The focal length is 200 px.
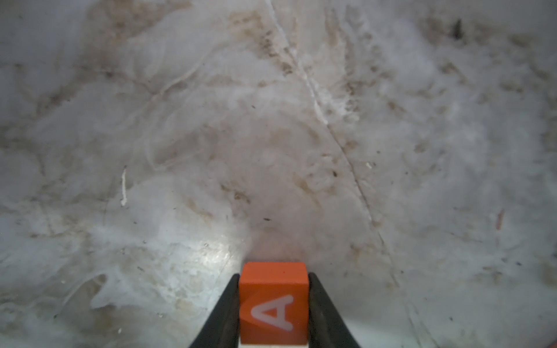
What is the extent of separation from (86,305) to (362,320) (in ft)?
0.488

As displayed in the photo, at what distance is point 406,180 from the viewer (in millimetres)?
88

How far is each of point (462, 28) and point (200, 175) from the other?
127mm

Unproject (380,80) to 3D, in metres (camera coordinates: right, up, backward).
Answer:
(0.046, 0.037, -0.084)

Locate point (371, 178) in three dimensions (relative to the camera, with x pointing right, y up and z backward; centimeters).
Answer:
(4.4, -0.3, -8.9)

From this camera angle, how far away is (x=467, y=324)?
0.306 ft

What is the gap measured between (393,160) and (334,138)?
28 millimetres

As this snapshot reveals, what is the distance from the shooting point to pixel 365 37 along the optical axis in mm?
82

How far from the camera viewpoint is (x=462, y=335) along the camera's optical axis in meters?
0.094

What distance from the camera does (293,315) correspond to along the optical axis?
3.26 inches

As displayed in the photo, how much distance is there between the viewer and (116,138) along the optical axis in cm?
9.6

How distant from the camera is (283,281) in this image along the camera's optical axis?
8.3 centimetres

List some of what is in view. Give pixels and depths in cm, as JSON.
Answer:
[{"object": "block", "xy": [273, 304], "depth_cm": 8.3}]

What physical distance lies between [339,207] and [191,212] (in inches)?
2.86

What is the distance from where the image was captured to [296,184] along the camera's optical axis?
92mm

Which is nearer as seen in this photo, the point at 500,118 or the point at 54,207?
the point at 500,118
